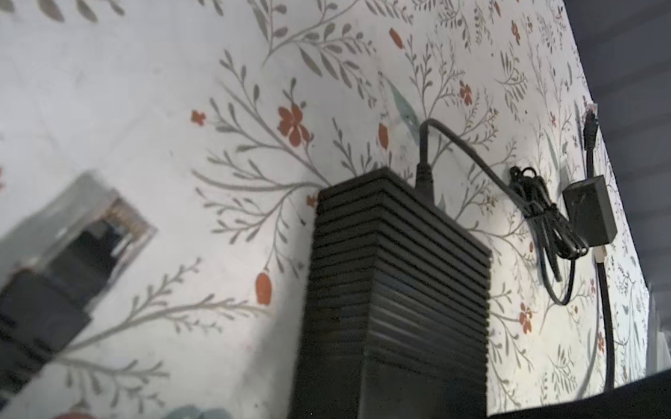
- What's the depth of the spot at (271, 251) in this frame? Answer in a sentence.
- The camera is separated from the spot at (271, 251) by 11.5 centimeters.
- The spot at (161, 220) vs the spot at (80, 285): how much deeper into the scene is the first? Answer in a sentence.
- Compared with the spot at (80, 285), the spot at (161, 220) is farther from the lens by 2.2 centimeters.
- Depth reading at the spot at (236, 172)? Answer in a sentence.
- Relative to the camera, the spot at (236, 172) sits at a depth of 11.3 centimeters.
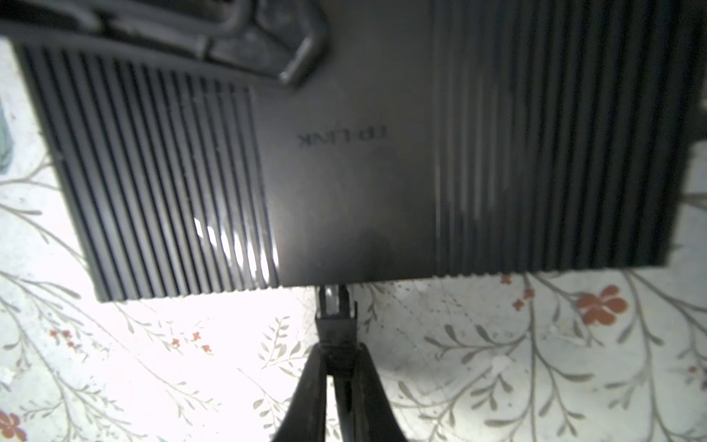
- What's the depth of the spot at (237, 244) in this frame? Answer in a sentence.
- The camera is separated from the spot at (237, 244) by 6.0 centimeters.
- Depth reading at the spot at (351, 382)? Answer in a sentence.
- Relative to the camera, the spot at (351, 382) sits at a depth of 8.1 centimeters.
